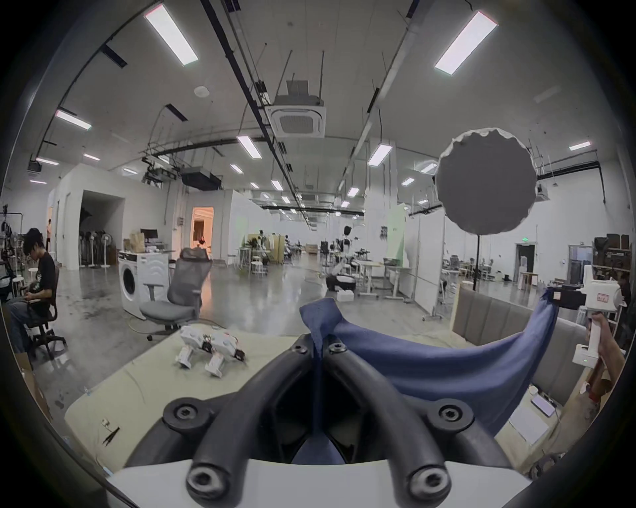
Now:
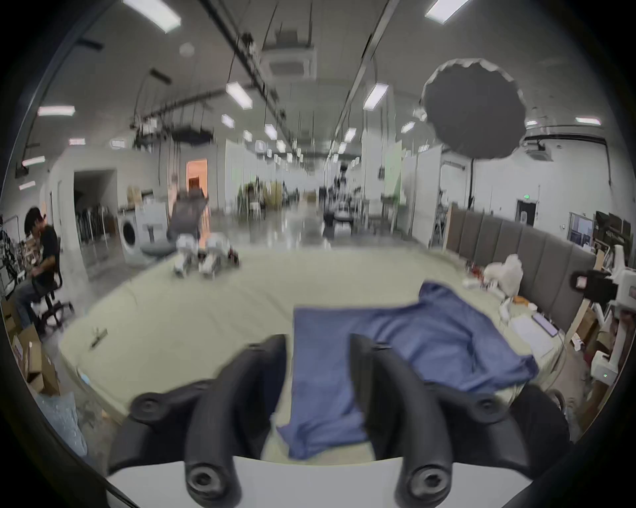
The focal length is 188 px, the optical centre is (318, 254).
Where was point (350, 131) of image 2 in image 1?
[353, 188]
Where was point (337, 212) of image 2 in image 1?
[340, 276]
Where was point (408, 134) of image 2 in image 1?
[408, 188]
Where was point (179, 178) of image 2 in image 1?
[185, 222]
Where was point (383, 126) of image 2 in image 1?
[385, 182]
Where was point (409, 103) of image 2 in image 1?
[410, 157]
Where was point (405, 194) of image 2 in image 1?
[408, 258]
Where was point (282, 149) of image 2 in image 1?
[287, 200]
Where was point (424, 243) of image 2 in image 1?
[428, 310]
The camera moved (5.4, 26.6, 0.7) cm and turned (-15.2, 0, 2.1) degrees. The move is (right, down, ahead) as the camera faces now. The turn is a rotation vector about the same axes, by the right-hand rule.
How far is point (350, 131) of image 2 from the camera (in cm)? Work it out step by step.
Same point in image 1: (353, 188)
Lens distortion: too large to triangulate
Depth by eye ≈ 636.7 cm
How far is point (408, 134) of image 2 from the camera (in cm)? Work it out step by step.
Same point in image 1: (408, 188)
Lens distortion: too large to triangulate
Depth by eye ≈ 581.3 cm
